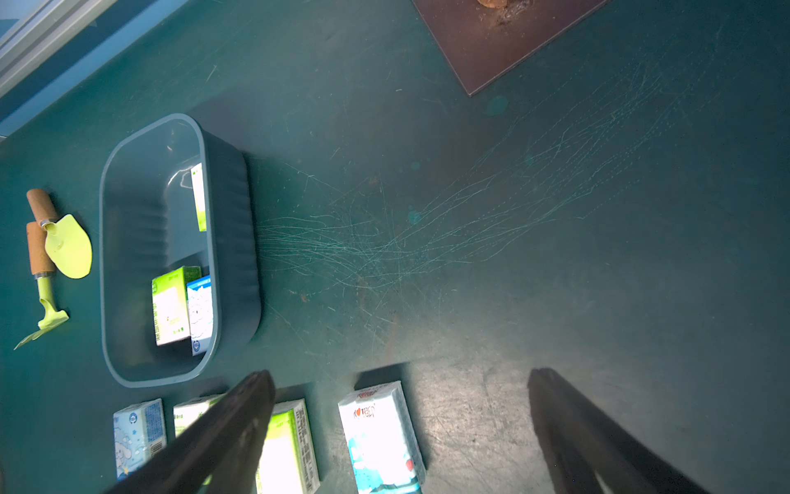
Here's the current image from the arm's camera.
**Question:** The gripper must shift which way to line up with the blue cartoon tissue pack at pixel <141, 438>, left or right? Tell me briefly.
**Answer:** Left, that's it.

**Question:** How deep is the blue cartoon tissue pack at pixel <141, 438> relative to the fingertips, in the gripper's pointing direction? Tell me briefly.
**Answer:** 0.123 metres in the pointing direction.

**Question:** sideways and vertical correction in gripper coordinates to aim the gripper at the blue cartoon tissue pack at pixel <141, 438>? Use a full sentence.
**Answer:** Move the gripper 0.293 metres to the left and 0.249 metres down.

